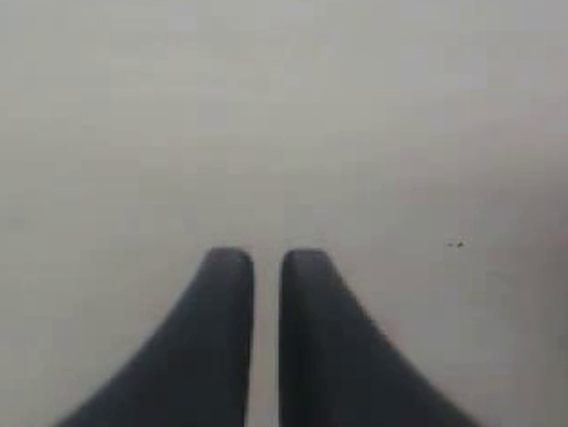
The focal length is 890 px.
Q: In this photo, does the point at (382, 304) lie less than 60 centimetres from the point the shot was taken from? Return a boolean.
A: True
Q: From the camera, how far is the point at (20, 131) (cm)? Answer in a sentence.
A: Looking through the camera, the point at (20, 131) is about 43.2 centimetres away.
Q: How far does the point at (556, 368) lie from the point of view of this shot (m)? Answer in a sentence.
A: From the lens, the point at (556, 368) is about 0.338 metres away.
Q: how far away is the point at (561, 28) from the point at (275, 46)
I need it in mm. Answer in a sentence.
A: The Euclidean distance from the point at (275, 46) to the point at (561, 28) measures 176 millimetres.
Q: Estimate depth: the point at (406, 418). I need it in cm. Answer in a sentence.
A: From the lens, the point at (406, 418) is about 7.7 centimetres away.
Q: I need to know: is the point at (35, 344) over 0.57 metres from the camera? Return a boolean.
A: False
